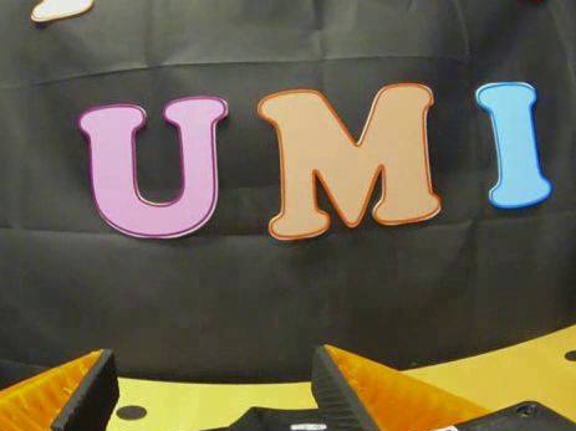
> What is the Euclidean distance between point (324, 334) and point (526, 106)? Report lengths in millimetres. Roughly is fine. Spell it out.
Six hundred sixty-seven millimetres
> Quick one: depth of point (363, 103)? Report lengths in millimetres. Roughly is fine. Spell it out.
Seven hundred thirteen millimetres
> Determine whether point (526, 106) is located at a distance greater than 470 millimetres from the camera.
Yes
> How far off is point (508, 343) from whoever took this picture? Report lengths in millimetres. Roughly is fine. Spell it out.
Seven hundred forty-four millimetres
